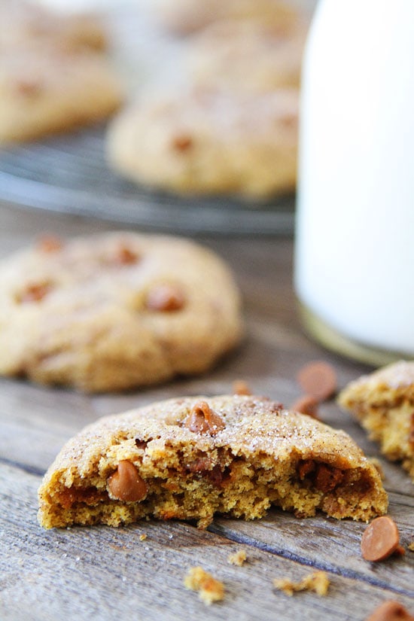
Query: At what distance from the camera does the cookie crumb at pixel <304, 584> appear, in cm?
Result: About 22.6 centimeters
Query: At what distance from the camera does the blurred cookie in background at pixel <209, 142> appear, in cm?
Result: About 39.2 centimeters
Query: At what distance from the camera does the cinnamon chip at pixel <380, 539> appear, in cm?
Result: About 23.2 centimeters
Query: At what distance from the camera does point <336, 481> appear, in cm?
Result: About 24.1 centimeters
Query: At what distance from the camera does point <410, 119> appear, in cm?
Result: About 27.0 centimeters
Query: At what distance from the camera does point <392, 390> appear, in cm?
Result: About 26.3 centimeters
